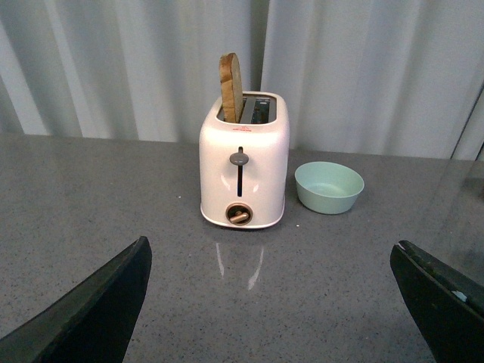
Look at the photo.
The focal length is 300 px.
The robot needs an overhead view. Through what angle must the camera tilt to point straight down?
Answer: 60°
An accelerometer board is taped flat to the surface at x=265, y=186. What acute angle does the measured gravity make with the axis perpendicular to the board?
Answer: 88°
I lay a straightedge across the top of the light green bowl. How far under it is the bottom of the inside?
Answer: 43 mm
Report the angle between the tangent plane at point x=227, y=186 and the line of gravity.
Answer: 0°
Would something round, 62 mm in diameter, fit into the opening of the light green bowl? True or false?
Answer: true
